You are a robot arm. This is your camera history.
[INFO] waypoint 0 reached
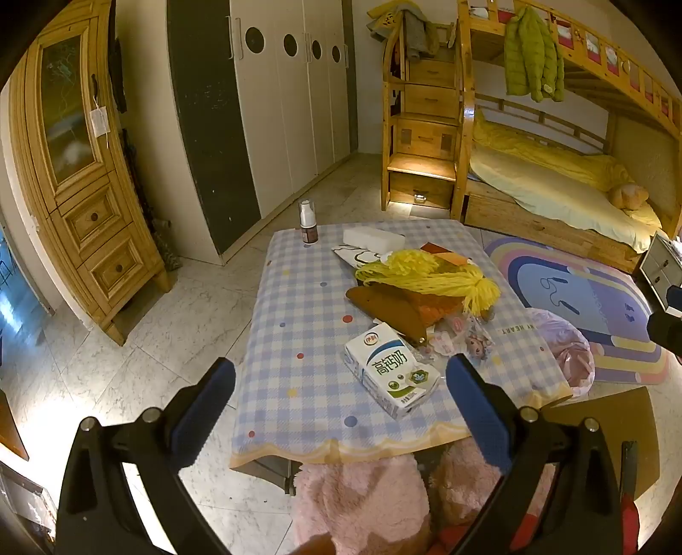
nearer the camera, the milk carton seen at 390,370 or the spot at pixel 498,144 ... the milk carton seen at 390,370
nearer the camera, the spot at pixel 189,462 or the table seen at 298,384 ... the spot at pixel 189,462
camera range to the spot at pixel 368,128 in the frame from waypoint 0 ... 2.484 metres
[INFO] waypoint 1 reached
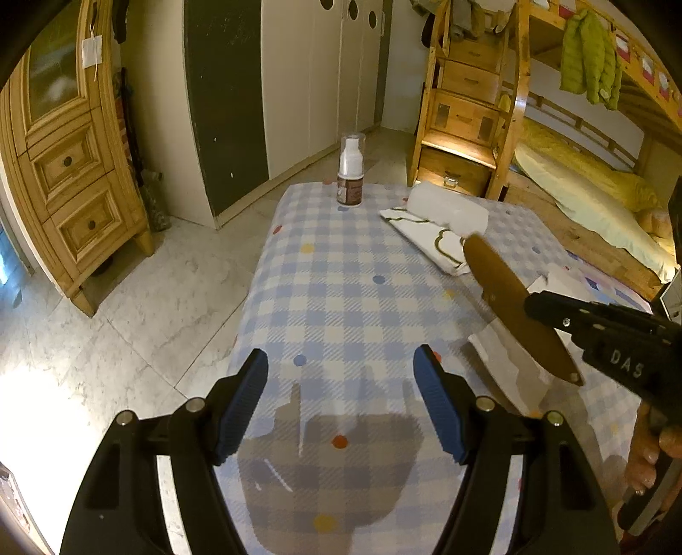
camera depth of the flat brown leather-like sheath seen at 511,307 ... 0.169 metres
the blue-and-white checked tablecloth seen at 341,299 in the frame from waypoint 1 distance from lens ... 0.227 metres
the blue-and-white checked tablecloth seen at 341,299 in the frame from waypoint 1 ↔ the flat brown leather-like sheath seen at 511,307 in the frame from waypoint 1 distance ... 0.141 metres
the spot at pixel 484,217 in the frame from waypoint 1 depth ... 0.283 metres
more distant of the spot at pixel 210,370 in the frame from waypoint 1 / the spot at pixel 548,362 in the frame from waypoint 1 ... the spot at pixel 210,370 in the frame from waypoint 1
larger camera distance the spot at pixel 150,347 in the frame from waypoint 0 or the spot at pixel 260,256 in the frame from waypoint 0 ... the spot at pixel 260,256 in the frame from waypoint 0
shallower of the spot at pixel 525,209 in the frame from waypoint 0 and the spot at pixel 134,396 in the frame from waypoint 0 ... the spot at pixel 134,396 in the frame from waypoint 0
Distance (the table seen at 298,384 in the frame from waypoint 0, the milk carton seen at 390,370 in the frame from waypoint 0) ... 0.117 metres
